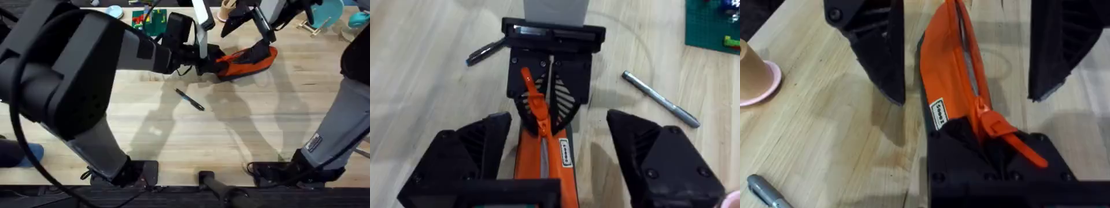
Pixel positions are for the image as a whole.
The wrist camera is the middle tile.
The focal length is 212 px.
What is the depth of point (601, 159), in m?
0.314
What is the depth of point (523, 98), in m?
0.229
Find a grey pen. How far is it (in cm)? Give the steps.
Pixel: (660, 99)
Edge pixels: (622, 73), (699, 126)
Size in pixels = √((699 - 622)² + (126 - 73)²) = 93 px
Physical size ≈ 14.2 cm
Depth = focal length · physical size / size in pixels = 212 · 14.2 / 93 = 32.4 cm
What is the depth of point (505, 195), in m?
0.095
